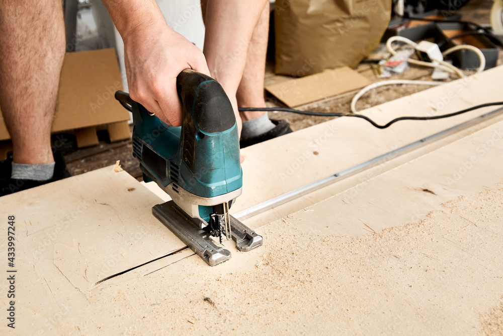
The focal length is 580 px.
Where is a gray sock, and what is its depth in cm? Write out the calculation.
Pixel: (32, 172)
Opposite edges: (12, 172), (54, 171)
Size in pixels = √((54 − 12)² + (172 − 171)²) = 42 px
Physical size ≈ 7.3 cm
Depth = focal length × physical size ÷ size in pixels = 580 × 7.3 ÷ 42 = 100.8 cm
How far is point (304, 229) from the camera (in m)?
0.782
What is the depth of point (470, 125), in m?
1.050
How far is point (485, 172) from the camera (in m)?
0.883
